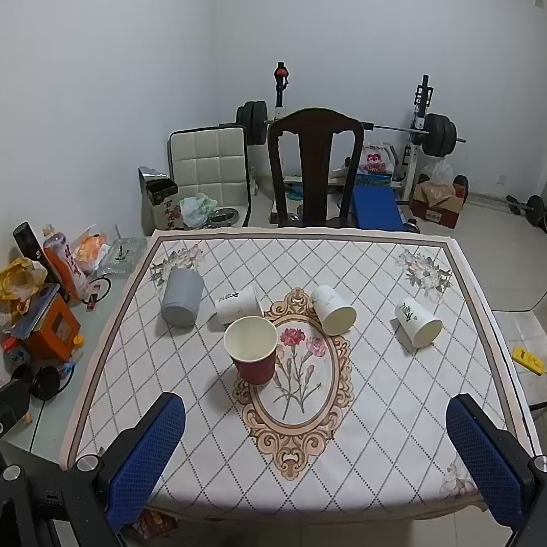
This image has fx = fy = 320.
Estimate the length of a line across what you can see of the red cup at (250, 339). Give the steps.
Real span ≈ 11.8 cm
Edges: (250, 316), (250, 384)
Span in pixels = 384 - 316 = 68 px
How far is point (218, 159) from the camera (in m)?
1.377
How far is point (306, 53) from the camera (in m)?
1.696
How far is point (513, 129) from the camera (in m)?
2.032
